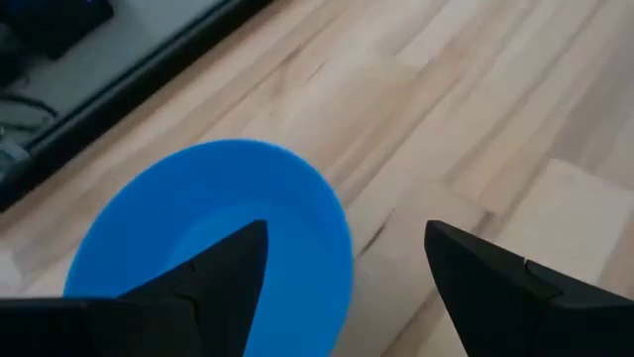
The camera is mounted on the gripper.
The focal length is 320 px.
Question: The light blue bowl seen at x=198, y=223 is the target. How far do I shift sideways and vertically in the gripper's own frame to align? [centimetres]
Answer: Left by 7.6 cm and down by 2.5 cm.

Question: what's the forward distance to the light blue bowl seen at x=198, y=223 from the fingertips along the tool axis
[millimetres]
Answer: 58 mm.

